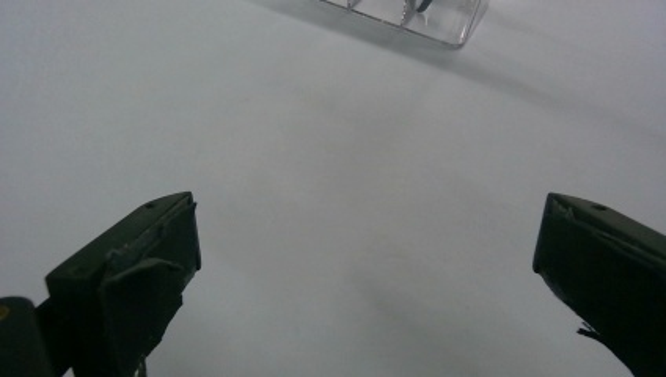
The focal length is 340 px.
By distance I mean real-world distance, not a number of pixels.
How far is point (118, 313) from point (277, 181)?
12.7 centimetres

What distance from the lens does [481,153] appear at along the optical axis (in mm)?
188

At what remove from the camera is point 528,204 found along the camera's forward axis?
0.564 feet

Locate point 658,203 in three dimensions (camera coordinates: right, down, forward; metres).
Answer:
(0.164, 0.008, 0.170)

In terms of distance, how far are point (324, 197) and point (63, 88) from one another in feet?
0.622

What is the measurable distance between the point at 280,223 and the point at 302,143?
0.049m

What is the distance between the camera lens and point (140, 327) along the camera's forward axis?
6.5 cm

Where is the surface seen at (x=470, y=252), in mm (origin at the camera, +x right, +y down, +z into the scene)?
(66, 30, 162)

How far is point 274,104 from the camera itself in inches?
8.21

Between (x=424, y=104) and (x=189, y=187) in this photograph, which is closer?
(x=189, y=187)

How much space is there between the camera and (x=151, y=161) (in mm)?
192

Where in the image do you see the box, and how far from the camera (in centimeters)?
[409, 18], 22.9 centimeters

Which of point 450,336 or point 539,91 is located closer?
point 450,336

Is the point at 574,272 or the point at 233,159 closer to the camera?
the point at 574,272

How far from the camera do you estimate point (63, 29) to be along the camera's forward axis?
0.250 meters

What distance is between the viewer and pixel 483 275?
156 mm

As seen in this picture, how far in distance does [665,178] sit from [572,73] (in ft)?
0.262

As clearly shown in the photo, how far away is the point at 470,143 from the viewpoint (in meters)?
0.191
